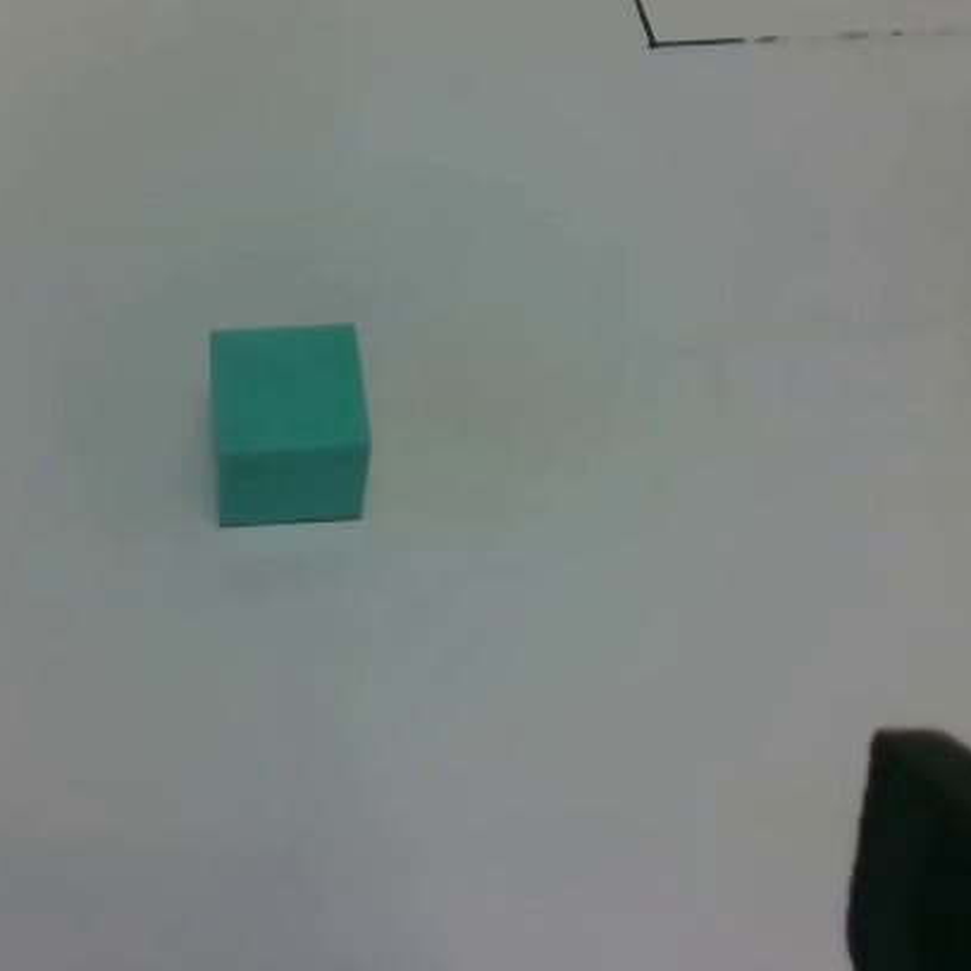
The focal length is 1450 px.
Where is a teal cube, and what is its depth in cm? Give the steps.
Pixel: (289, 399)
Edges: (285, 327), (296, 520)
Size in pixels = √((296 - 285)² + (520 - 327)²) = 193 px
Real size ≈ 5.2 cm
Distance = focal length · real size / size in pixels = 1450 · 5.2 / 193 = 39.1 cm
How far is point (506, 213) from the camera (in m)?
0.463
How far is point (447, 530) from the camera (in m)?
0.394
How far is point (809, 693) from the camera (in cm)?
37.4
